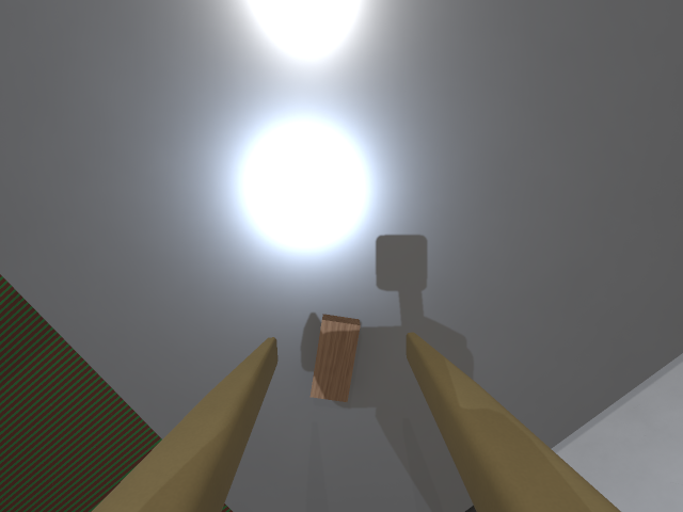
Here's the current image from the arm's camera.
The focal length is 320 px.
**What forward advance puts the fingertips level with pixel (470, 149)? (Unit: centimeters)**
11cm.

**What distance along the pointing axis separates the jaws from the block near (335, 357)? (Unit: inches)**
4in.

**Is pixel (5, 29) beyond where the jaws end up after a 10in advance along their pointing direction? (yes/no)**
No.

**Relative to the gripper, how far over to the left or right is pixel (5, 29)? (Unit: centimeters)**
Left: 27cm.

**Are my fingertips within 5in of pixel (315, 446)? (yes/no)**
No.

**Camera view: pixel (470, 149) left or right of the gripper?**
Right.

